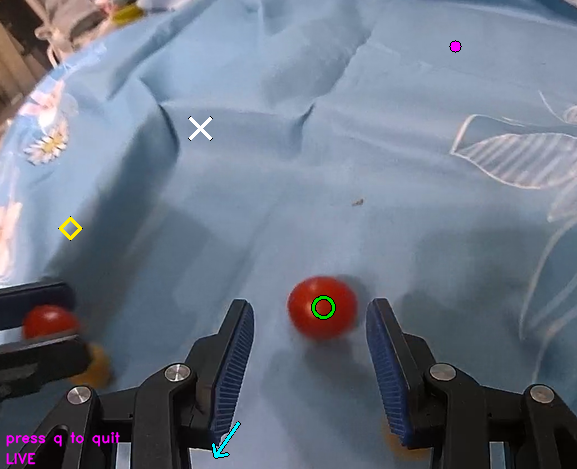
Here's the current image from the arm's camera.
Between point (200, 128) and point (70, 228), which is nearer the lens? point (70, 228)
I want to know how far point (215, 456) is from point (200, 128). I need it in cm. 18.6
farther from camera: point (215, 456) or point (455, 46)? point (455, 46)
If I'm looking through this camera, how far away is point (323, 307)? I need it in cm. 13.4
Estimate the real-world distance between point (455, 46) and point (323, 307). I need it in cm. 24.7
